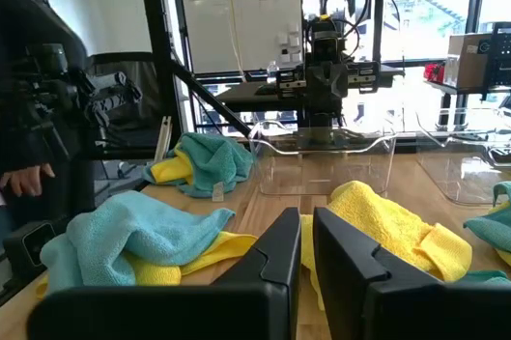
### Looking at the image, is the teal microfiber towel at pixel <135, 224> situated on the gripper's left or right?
Left, as far as I can tell.

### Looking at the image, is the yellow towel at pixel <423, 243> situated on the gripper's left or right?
Right, as far as I can tell.

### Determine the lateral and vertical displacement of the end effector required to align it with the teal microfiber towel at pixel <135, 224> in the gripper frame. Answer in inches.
Move the gripper 6.1 in left and 4.3 in down.

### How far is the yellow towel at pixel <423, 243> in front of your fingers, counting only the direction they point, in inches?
About 6.2 in, forward only.

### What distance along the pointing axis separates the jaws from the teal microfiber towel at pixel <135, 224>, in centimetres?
Around 17.5 cm to go.

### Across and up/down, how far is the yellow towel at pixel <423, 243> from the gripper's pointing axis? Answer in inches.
The alignment correction needed for the yellow towel at pixel <423, 243> in the gripper frame is 5.0 in right and 4.7 in down.

